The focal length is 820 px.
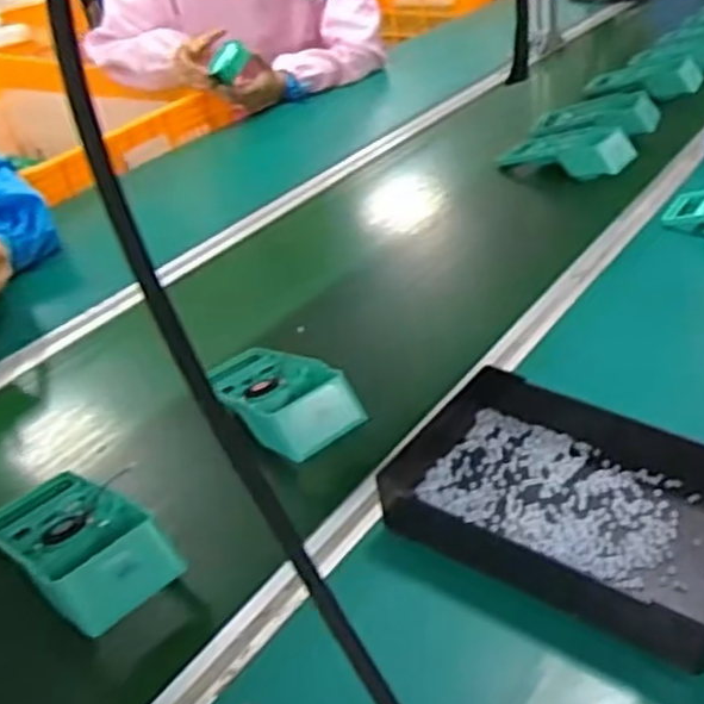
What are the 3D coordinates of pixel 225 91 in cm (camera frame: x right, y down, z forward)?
(-19.9, -43.3, 141.0)

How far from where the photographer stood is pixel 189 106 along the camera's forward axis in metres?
1.455

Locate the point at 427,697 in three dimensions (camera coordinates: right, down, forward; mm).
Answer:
(48, 213, 499)

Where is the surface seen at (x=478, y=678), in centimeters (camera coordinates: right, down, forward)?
(8.3, 20.8, 51.3)

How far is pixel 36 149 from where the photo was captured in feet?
5.991

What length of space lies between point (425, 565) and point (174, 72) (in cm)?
113.9

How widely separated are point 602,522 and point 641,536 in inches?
1.20

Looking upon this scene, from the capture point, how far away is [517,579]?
568mm

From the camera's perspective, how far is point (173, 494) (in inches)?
43.75

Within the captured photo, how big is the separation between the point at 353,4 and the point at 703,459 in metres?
1.224

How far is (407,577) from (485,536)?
64mm

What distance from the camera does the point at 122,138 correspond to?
132.5 cm

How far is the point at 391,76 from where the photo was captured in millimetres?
1591

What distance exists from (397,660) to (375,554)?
9.7 centimetres

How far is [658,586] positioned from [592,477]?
4.41 inches

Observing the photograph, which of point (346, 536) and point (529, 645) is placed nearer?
point (529, 645)

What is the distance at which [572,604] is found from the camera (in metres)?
0.541

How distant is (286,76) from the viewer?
1475 mm

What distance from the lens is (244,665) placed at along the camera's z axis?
1.816ft
